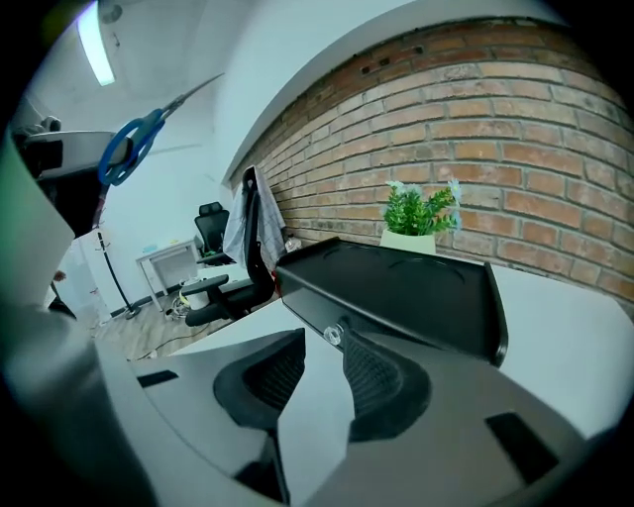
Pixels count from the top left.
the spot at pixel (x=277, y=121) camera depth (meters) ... 0.70
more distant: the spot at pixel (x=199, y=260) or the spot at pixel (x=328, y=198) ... spot at pixel (x=199, y=260)
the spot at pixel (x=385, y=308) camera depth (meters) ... 0.11
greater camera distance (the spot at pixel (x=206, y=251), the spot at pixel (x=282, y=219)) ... spot at pixel (x=206, y=251)
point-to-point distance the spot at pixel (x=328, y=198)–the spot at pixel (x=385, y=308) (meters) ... 0.59
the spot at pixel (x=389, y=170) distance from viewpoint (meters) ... 0.39
